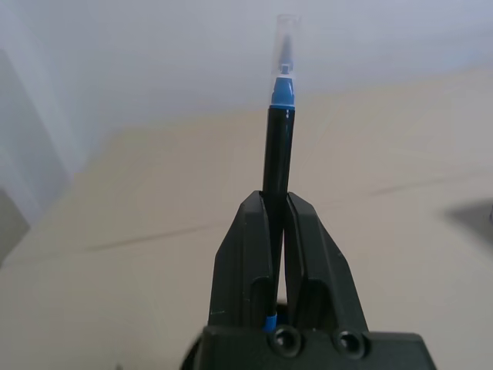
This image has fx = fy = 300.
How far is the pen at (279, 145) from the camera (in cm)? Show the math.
Real span ≈ 1.0 cm
Edges: (266, 144), (290, 146)
Span in pixels = √((290 − 266)² + (146 − 144)²) = 24 px
Depth = focal length × real span / span in pixels = 300 × 1.0 / 24 = 12.5 cm
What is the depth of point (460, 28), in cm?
87.9
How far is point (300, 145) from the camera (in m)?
0.64
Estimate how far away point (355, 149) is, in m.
0.57
